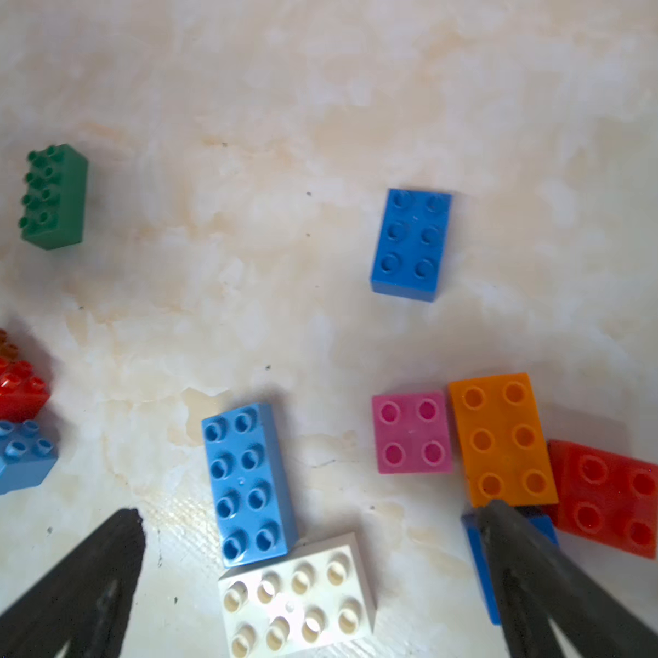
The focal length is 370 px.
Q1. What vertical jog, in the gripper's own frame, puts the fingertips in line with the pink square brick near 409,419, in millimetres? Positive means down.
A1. 26

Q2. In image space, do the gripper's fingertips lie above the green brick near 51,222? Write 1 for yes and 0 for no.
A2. 0

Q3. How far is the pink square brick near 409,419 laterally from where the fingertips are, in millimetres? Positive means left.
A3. -44

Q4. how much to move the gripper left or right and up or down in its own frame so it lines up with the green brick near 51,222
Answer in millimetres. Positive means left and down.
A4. (179, -30)

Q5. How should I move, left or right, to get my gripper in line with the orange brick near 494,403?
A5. right

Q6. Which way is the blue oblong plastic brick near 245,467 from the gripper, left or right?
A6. left

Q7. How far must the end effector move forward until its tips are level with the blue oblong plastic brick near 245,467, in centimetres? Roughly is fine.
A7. 7

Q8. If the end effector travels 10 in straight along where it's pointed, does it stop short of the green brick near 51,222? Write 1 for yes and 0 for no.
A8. 0

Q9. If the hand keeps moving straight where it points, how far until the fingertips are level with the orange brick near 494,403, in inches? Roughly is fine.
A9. 3

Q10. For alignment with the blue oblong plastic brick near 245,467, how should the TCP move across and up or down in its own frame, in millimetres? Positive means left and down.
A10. (33, 51)

